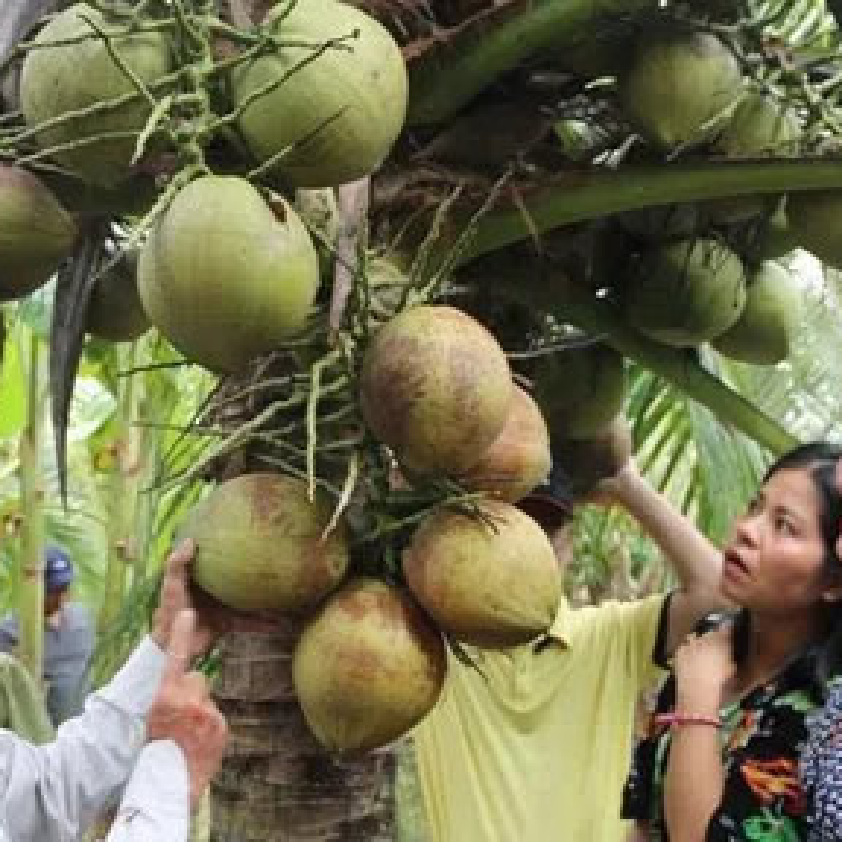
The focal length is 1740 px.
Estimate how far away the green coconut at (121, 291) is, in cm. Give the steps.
Opposite edges: (121, 251), (120, 343)
Actual size: about 9.3 cm
Size in the image = sqrt((121 - 120)^2 + (343 - 251)^2) = 92 px
Depth = focal length * actual size / size in the image = 1740 * 9.3 / 92 = 175.9 cm
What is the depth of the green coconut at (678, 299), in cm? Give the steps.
Opposite edges: (625, 292), (746, 292)
Actual size: about 13.0 cm
Size in the image = 746 - 625 = 121 px
Depth = focal length * actual size / size in the image = 1740 * 13.0 / 121 = 186.9 cm
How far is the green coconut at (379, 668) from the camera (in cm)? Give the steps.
Opposite edges: (424, 613), (309, 729)
Actual size: about 12.7 cm
Size in the image = sqrt((424 - 309)^2 + (729 - 613)^2) = 163 px
Depth = focal length * actual size / size in the image = 1740 * 12.7 / 163 = 135.6 cm
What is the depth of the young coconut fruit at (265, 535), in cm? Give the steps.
Opposite edges: (180, 535), (345, 535)
Actual size: about 12.8 cm
Size in the image = 345 - 180 = 165 px
Depth = focal length * actual size / size in the image = 1740 * 12.8 / 165 = 135.0 cm
